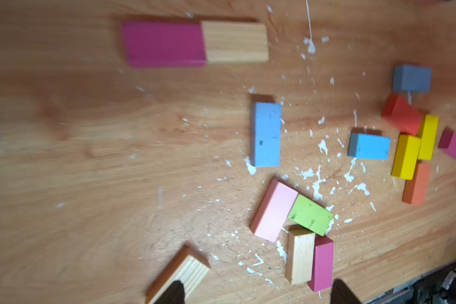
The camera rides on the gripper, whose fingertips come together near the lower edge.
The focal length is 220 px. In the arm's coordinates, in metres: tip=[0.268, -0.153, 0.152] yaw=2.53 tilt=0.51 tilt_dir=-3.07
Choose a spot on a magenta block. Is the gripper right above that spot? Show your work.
Magenta block: at (163, 43)
Where the gripper would land: (203, 202)
Error right in the image ≈ -0.029 m
Error up in the image ≈ 0.130 m
Image right, in the arm's axes = (cos(yaw), sin(yaw)) = (cos(2.53), sin(2.53)) = (-0.819, 0.574)
Image up, in the arm's axes = (-sin(yaw), cos(yaw)) = (-0.574, -0.819)
Move = error right × image right + error up × image up = -0.029 × (-0.819, 0.574) + 0.130 × (-0.574, -0.819) = (-0.051, -0.123) m
Goal = tip + move = (0.268, -0.153) + (-0.051, -0.123) = (0.217, -0.276) m
Distance to move = √((-0.051)² + (-0.123)²) = 0.133 m
Lined up (within 0.02 m)? 0.133 ≥ 0.02, so no
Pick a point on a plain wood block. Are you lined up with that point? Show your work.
Plain wood block: at (234, 42)
Where the gripper would land: (203, 202)
Error right in the image ≈ 0.031 m
Error up in the image ≈ 0.139 m
Image right, in the arm's axes = (cos(yaw), sin(yaw)) = (cos(2.53), sin(2.53)) = (-0.819, 0.574)
Image up, in the arm's axes = (-sin(yaw), cos(yaw)) = (-0.574, -0.819)
Move = error right × image right + error up × image up = 0.031 × (-0.819, 0.574) + 0.139 × (-0.574, -0.819) = (-0.105, -0.096) m
Goal = tip + move = (0.268, -0.153) + (-0.105, -0.096) = (0.163, -0.249) m
Distance to move = √((-0.105)² + (-0.096)²) = 0.142 m
Lined up (within 0.02 m)? 0.142 ≥ 0.02, so no
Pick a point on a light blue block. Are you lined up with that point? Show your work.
Light blue block: at (265, 135)
Where the gripper would land: (203, 202)
Error right in the image ≈ 0.062 m
Error up in the image ≈ 0.062 m
Image right, in the arm's axes = (cos(yaw), sin(yaw)) = (cos(2.53), sin(2.53)) = (-0.819, 0.574)
Image up, in the arm's axes = (-sin(yaw), cos(yaw)) = (-0.574, -0.819)
Move = error right × image right + error up × image up = 0.062 × (-0.819, 0.574) + 0.062 × (-0.574, -0.819) = (-0.086, -0.015) m
Goal = tip + move = (0.268, -0.153) + (-0.086, -0.015) = (0.182, -0.168) m
Distance to move = √((-0.086)² + (-0.015)²) = 0.087 m
Lined up (within 0.02 m)? 0.087 ≥ 0.02, so no
